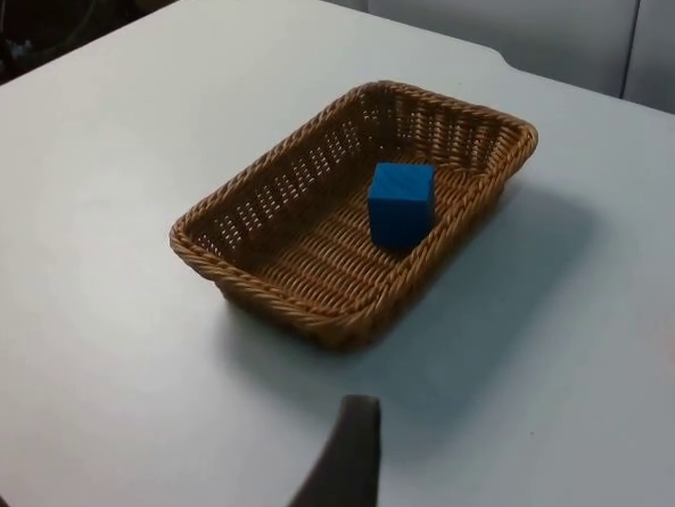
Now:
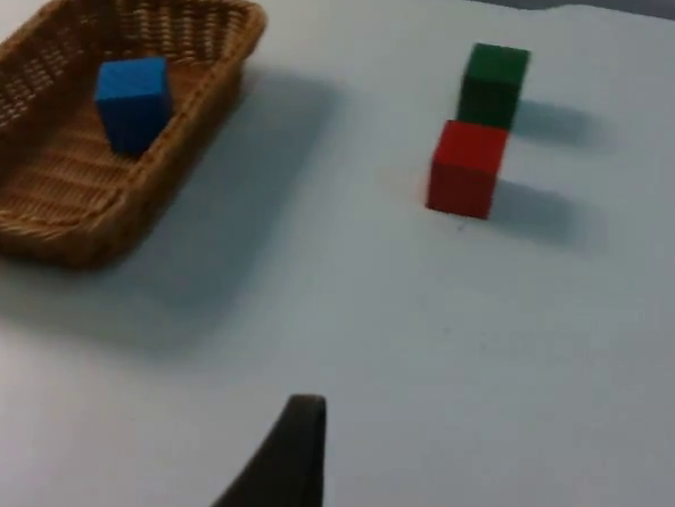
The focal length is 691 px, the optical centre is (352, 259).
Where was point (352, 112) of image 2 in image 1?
[610, 240]
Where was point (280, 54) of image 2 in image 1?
[541, 167]
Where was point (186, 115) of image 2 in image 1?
[447, 226]
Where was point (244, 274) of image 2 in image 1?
[475, 391]
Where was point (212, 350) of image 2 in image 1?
[434, 464]
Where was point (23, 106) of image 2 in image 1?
[303, 187]
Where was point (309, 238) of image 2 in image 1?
[547, 368]
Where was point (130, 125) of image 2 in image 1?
[393, 224]
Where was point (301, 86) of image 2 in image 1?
[559, 204]
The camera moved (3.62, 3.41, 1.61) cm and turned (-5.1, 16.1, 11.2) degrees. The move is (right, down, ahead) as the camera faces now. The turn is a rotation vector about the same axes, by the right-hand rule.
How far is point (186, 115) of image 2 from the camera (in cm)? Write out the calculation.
Same point in image 1: (447, 226)
Lens distortion: small
With the camera's turn undone = (447, 226) rotated by (5.1, -16.1, -11.2) degrees = (238, 165)
Parallax in x = 238 - 186 = 52 px
Pixels from centre = 238 - 352 = -114 px
Depth = (focal length * move right - pixels from centre * move ahead) / parallax = (691 * 3.62 - (-114) * 1.61) / 52 = (2501.42 - (-183.54)) / 52 = 2684.96 / 52 = 51.6 cm
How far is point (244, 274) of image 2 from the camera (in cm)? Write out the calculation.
Same point in image 1: (475, 391)
Lens distortion: small
With the camera's turn undone = (475, 391) rotated by (5.1, -16.1, -11.2) degrees = (297, 320)
Parallax in x = 297 - 244 = 53 px
Pixels from centre = 297 - 352 = -55 px
Depth = (focal length * move right - pixels from centre * move ahead) / parallax = (691 * 3.62 - (-55) * 1.61) / 53 = (2501.42 - (-88.55)) / 53 = 2589.97 / 53 = 48.9 cm
